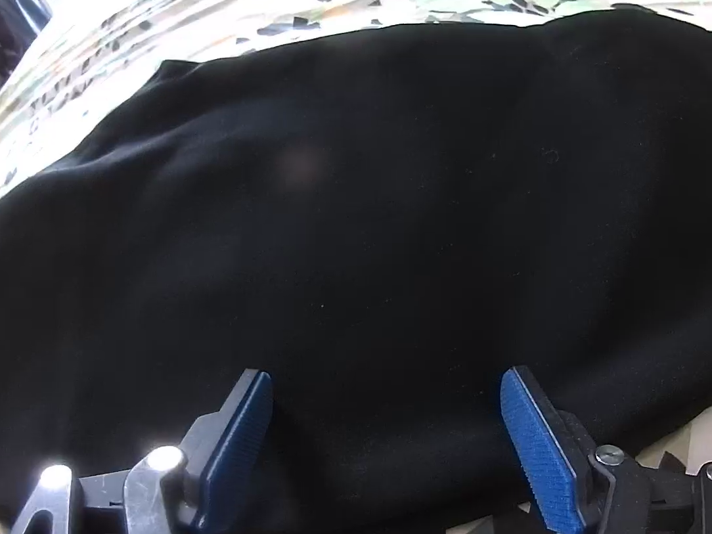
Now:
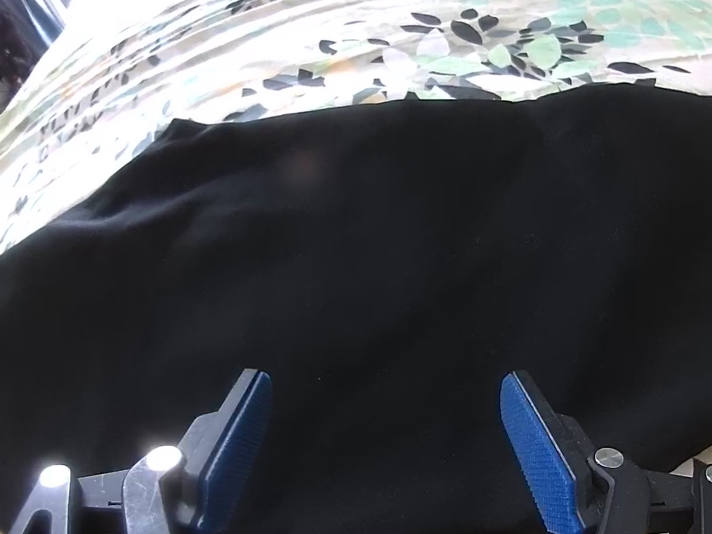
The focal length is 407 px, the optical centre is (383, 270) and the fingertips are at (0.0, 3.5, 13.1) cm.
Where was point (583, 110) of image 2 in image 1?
[593, 31]
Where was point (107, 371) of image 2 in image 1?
[86, 317]
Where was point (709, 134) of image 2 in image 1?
out of view
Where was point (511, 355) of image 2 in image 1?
[530, 282]
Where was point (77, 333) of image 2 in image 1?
[55, 281]
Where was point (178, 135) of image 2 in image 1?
[168, 75]
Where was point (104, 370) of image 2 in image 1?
[83, 316]
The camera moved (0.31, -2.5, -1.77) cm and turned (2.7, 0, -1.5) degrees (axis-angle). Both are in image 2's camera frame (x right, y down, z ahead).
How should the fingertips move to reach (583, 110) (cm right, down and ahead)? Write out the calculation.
Same point in image 1: (593, 31)
Lens distortion: too large to triangulate
Depth by eye ≈ 18.2 cm
Right of the camera ≈ 10.5 cm
Down from the camera ≈ -8.4 cm
From the fingertips = (right, down, depth) - fingertips = (10.5, -8.4, 18.2) - (0.0, 3.5, 13.1) = (10.5, -11.9, 5.1) cm
Between the fingers? no
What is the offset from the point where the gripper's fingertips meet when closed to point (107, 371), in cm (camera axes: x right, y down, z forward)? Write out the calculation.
Same point in image 1: (86, 317)
Lens distortion: too large to triangulate
Depth by eye ≈ 15.6 cm
Right of the camera ≈ -13.1 cm
Down from the camera ≈ 4.8 cm
From the fingertips = (right, down, depth) - fingertips = (-13.1, 4.8, 15.6) - (0.0, 3.5, 13.1) = (-13.1, 1.3, 2.5) cm
Between the fingers? no
